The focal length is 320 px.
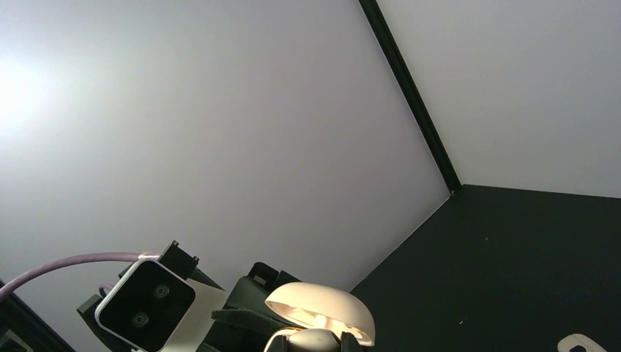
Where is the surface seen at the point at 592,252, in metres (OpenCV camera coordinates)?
(0.502, 0.133, 0.551)

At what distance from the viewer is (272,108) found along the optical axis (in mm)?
747

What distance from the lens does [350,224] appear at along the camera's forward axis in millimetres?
846

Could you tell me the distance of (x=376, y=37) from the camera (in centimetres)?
85.2

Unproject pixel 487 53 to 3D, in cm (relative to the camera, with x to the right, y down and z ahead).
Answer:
(38.3, -26.1, 66.7)

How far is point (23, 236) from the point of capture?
1.909ft

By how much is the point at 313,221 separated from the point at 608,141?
2.010 ft

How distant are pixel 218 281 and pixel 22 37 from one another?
597 mm

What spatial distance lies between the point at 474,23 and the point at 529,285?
0.522 metres

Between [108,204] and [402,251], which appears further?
[402,251]

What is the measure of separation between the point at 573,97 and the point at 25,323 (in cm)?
111.2

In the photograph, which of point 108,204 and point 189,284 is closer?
point 189,284

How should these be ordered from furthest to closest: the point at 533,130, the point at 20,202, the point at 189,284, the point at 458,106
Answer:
1. the point at 458,106
2. the point at 533,130
3. the point at 20,202
4. the point at 189,284

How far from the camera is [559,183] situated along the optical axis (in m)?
0.705

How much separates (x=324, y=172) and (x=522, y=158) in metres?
0.471

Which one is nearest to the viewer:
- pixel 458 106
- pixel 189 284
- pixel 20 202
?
pixel 189 284

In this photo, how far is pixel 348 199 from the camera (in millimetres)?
841

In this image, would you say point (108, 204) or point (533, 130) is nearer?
point (108, 204)

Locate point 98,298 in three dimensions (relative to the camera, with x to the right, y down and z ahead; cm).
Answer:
(-27.5, 16.0, 41.4)

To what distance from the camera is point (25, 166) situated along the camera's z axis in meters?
0.575

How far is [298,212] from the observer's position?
78.8cm

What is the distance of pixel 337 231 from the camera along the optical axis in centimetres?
83.3

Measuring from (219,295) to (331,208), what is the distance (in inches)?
24.52
